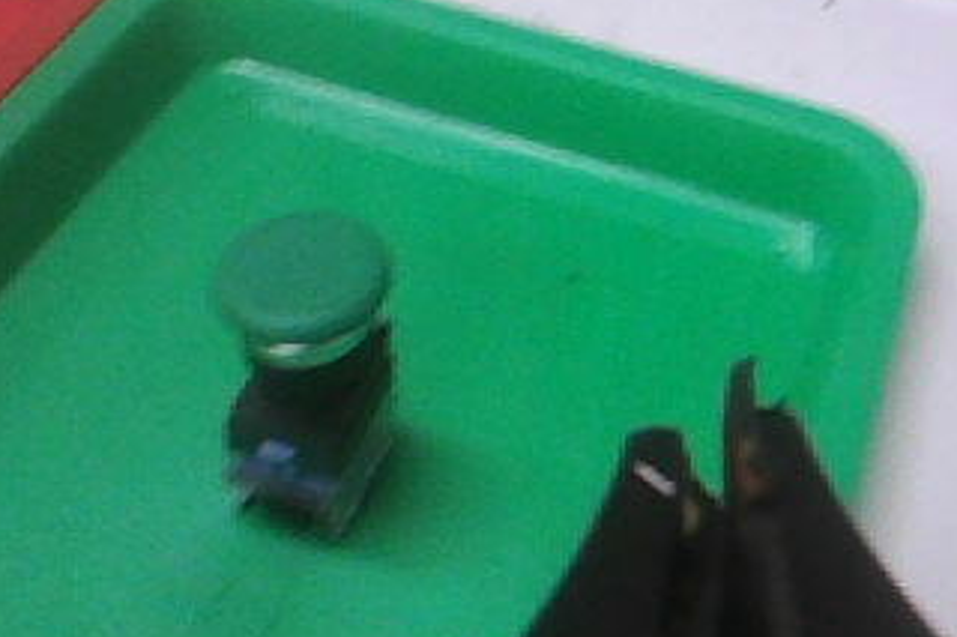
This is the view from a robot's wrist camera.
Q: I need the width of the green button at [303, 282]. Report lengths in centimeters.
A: Around 3.6 centimetres, I'd say.
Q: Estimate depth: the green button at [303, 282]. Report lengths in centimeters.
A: It's roughly 32.0 centimetres from the lens.
